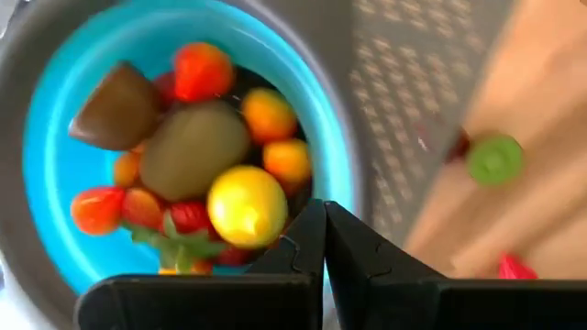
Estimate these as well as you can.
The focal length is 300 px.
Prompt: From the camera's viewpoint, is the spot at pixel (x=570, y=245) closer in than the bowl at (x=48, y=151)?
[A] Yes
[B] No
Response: B

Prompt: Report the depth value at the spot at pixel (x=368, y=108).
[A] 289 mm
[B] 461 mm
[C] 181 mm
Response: C

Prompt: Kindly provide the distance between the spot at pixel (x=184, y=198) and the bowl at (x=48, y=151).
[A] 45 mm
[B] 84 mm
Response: B

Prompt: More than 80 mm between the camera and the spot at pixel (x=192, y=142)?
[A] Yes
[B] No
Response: A

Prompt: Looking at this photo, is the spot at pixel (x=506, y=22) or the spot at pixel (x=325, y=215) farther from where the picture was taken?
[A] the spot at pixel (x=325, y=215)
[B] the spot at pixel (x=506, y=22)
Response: B

